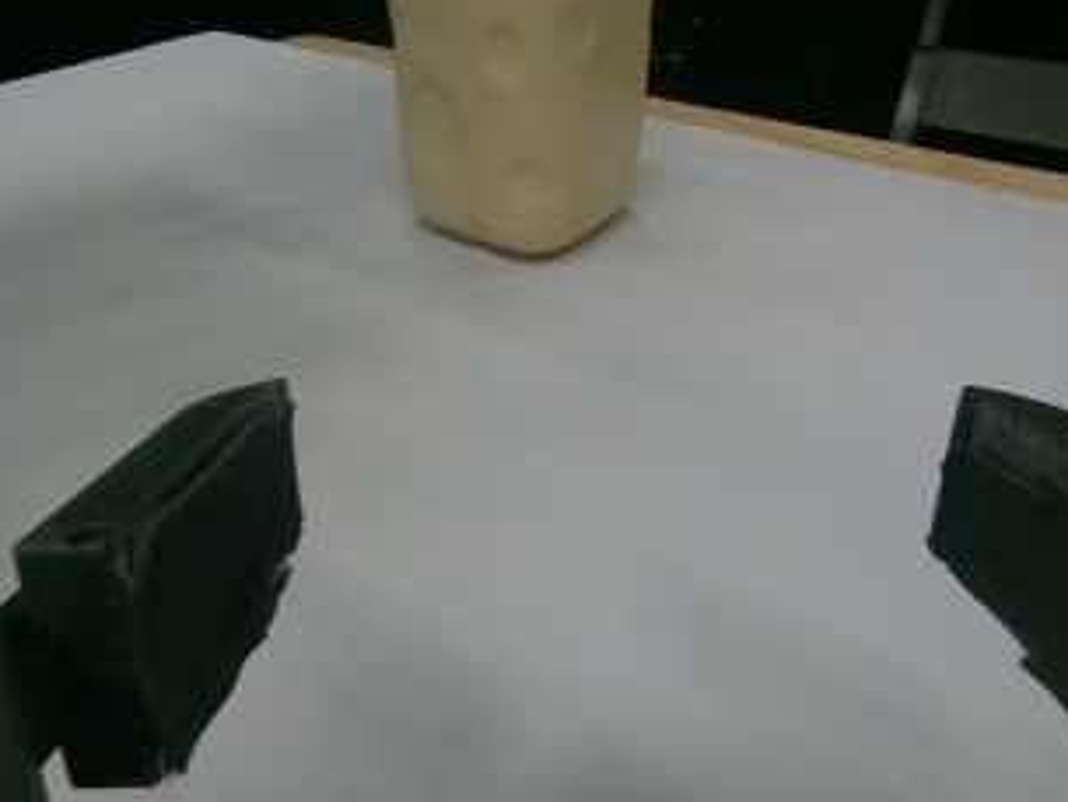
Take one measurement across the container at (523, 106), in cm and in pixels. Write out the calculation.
Physical span: about 9.7 cm
Edge pixels: (400, 110), (642, 110)
Apparent span = 642 - 400 = 242 px
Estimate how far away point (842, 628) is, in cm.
17.4
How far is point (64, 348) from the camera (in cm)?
26.6
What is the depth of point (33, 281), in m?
0.30
